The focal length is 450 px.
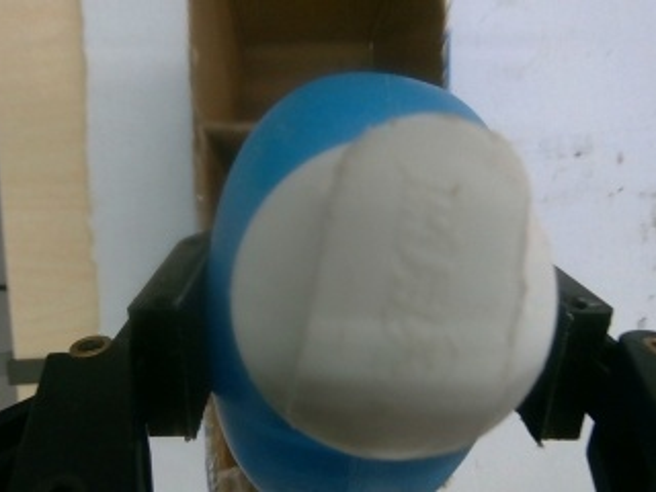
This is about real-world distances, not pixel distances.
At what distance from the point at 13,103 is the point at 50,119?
0.04 m

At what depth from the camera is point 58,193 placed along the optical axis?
1.142 feet

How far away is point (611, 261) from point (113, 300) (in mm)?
384

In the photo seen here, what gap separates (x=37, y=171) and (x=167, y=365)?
353 mm

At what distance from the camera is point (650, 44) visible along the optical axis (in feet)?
1.12

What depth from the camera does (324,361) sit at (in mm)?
62

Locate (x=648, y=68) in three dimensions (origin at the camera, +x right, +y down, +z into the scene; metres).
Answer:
(0.239, -0.132, 0.343)

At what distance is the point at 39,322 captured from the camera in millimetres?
353

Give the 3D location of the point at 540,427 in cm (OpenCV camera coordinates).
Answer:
(3.9, 3.4, 8.5)

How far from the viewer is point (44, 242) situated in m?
0.35

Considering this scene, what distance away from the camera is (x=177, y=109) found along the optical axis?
0.33 meters

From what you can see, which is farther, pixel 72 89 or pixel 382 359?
pixel 72 89

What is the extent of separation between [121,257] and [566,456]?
37.7 cm

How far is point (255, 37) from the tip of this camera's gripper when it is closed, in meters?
0.26

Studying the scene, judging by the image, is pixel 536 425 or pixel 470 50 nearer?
pixel 536 425

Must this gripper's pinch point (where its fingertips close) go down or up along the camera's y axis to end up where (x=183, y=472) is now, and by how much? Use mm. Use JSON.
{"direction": "down", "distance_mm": 168}

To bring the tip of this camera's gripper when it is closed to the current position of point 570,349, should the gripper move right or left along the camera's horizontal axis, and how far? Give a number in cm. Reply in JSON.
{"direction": "right", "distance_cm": 3.9}

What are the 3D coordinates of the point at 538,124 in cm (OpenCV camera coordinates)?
(15.7, -9.1, 34.1)

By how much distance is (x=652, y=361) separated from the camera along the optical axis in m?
0.07

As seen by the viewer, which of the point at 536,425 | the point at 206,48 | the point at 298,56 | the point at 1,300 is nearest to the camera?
the point at 536,425

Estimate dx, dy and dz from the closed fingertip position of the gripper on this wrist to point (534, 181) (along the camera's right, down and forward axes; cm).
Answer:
(15.1, -5.6, 22.8)

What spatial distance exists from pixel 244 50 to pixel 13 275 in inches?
10.35

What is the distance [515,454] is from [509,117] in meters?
0.26

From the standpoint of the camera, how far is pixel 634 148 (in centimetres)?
34.5

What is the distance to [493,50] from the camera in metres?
0.34

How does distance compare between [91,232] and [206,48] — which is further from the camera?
[91,232]

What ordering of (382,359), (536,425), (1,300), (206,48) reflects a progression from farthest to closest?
(1,300) → (206,48) → (536,425) → (382,359)
